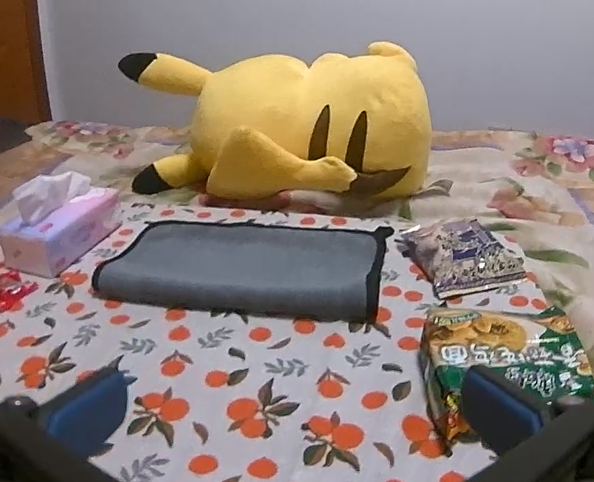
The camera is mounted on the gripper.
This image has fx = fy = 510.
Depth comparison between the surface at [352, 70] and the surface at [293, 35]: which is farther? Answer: surface at [293, 35]
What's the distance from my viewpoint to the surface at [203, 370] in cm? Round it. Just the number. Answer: 42
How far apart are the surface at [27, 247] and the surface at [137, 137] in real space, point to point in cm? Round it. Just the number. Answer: 61
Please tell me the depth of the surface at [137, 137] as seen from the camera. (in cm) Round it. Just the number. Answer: 110
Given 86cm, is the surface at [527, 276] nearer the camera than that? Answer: Yes
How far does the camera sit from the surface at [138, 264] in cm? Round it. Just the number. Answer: 54
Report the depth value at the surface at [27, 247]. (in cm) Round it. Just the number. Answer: 54
